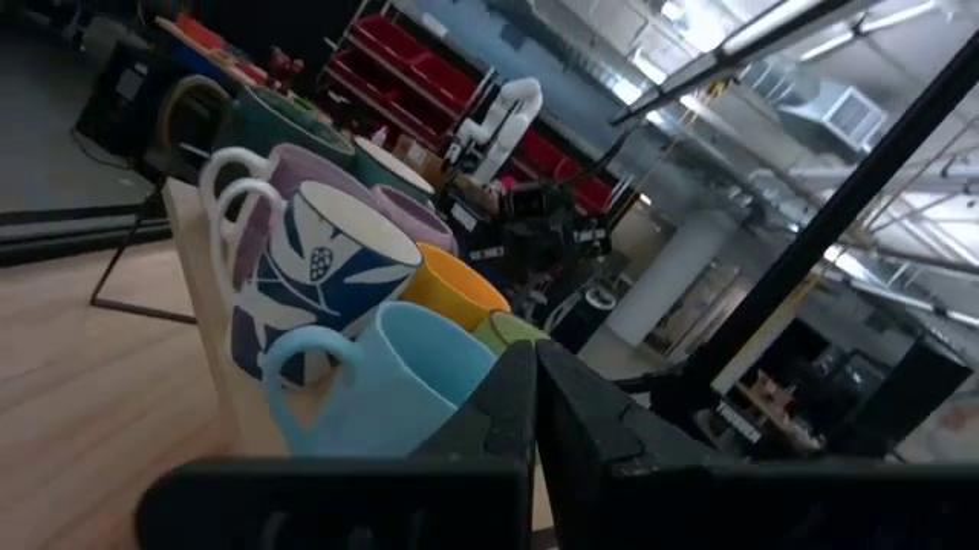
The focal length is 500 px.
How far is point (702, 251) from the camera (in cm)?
478.3
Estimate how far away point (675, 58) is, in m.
4.131
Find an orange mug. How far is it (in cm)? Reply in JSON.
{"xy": [450, 289], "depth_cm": 33.3}
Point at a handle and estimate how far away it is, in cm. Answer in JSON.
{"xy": [308, 338], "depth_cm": 20.3}
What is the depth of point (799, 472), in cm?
3.5
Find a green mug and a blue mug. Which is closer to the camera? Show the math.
Green mug: pixel (505, 329), depth ≈ 30.6 cm
Blue mug: pixel (386, 381), depth ≈ 19.9 cm
Compare the depths: 19.9 < 30.6
Closer to the camera: blue mug
